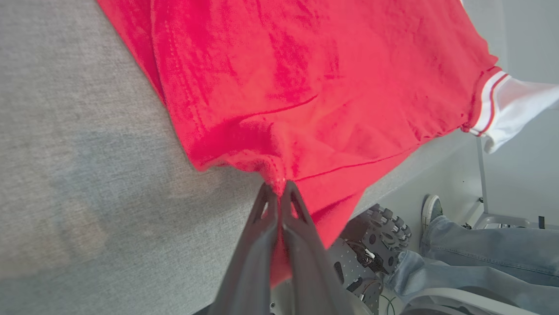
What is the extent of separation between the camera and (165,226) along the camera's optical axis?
5.22 inches

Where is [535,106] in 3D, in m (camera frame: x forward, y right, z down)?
(0.238, 0.274, -0.055)

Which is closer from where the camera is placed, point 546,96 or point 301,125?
point 301,125

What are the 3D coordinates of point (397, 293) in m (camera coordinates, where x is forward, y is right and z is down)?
(0.678, 0.337, 0.390)

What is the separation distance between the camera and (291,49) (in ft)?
0.514

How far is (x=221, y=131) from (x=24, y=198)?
9.0cm

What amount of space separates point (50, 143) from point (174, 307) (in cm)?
11.3

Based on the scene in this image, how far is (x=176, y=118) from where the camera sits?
4.95 inches

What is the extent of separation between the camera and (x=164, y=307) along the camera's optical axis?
0.143 meters

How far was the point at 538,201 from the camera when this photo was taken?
1004mm

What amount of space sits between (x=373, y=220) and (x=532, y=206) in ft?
3.506

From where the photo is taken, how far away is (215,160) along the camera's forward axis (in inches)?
5.18

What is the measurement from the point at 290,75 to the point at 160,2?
0.267 ft

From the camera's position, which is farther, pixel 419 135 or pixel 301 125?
pixel 419 135

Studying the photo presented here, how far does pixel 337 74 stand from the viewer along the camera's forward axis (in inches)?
7.11

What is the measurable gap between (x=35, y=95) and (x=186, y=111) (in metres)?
0.061

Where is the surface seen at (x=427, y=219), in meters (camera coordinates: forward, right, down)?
(0.918, 0.576, 0.243)

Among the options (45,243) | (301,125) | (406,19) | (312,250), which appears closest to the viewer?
(312,250)

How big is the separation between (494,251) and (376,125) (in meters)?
0.819

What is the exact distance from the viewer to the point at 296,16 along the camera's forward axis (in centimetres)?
15.7

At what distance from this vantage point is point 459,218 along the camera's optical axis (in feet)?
3.659

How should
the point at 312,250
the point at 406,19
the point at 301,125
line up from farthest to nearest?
the point at 406,19, the point at 301,125, the point at 312,250

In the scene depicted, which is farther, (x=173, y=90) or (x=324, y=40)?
(x=324, y=40)
